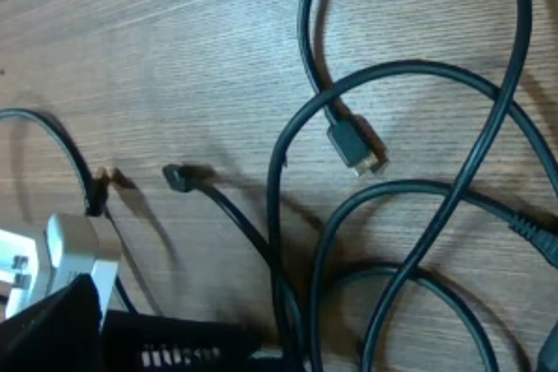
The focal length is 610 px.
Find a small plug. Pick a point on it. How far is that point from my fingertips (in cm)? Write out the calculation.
Where the fingertips would meet: pixel (358, 320), depth ≈ 9.5 cm
Small plug: pixel (348, 135), depth ≈ 28.1 cm
Ahead = object depth - fingertip depth = 28.1 - 9.5 = 18.6 cm
Right of the fingertips ≈ -0.5 cm
Down from the fingertips ≈ -1.7 cm
Total distance = √(ahead² + right² + down²) = √(18.6² + (-0.5)² + (-1.7)²) = 18.7 cm
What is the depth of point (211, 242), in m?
0.335
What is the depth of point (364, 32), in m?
0.285
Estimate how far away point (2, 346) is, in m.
0.070
